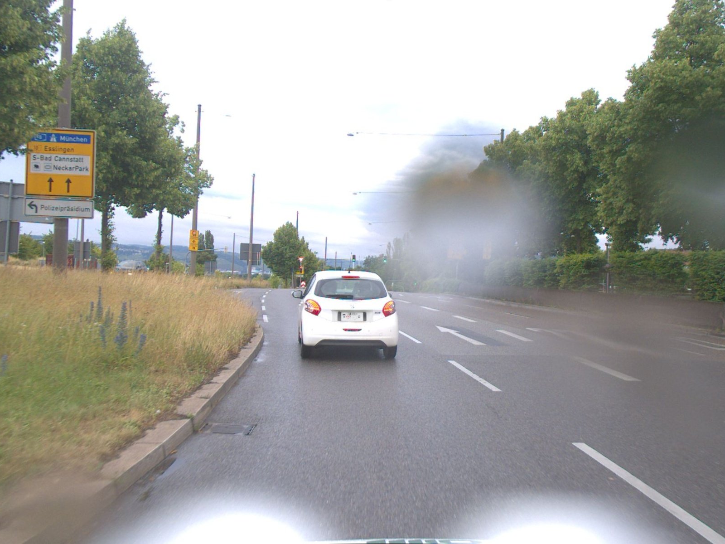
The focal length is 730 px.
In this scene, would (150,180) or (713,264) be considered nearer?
(713,264)

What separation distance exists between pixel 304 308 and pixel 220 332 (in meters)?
1.52

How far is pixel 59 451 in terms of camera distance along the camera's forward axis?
554 cm

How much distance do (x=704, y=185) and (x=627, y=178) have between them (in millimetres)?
3713

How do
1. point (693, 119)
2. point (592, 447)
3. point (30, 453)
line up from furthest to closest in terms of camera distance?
1. point (693, 119)
2. point (592, 447)
3. point (30, 453)

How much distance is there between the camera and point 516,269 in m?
42.3

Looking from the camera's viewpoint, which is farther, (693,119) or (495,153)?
(495,153)

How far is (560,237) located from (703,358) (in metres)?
29.0

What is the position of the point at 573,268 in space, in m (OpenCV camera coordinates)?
(9.95, -0.15, 34.16)

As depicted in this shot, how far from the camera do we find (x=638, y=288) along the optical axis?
28.8m

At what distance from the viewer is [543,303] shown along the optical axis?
119ft

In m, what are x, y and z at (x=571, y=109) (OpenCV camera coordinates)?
(11.37, -8.41, 39.47)

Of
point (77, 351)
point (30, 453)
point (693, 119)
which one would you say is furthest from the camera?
point (693, 119)

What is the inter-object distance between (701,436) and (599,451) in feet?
4.47

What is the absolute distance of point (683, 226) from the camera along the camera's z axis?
98.5 ft

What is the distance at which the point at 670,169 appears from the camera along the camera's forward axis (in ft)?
92.2

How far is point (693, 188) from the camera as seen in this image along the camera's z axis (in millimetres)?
26497

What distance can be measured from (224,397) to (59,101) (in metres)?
11.8

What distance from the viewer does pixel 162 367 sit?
31.2 ft

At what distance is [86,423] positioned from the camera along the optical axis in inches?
257

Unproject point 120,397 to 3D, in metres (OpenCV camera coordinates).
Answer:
(-2.46, 1.21, 7.53)

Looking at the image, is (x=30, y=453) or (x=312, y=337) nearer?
(x=30, y=453)

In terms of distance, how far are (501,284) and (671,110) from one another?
738 inches
